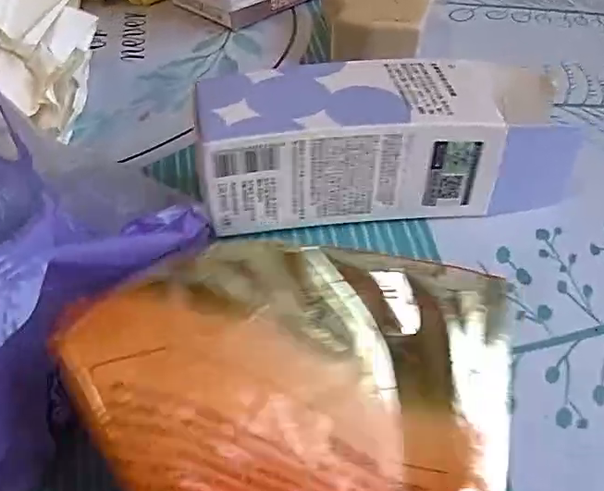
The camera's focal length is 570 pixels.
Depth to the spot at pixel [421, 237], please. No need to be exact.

17 cm from the camera.

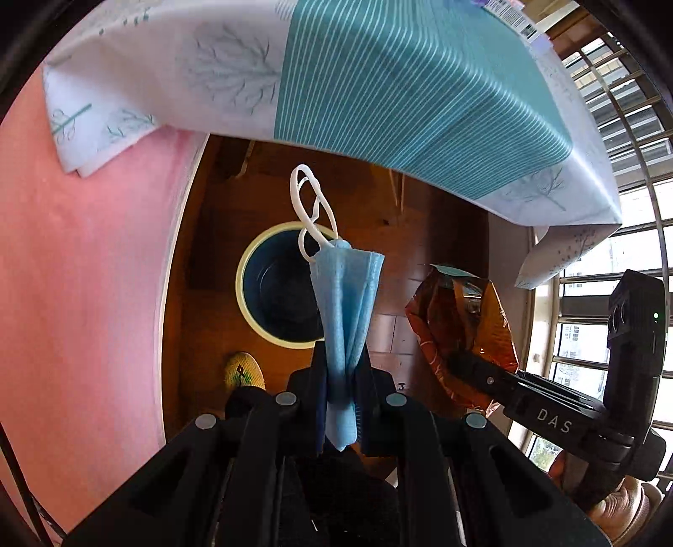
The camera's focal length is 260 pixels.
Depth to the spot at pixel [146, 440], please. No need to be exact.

29 cm from the camera.

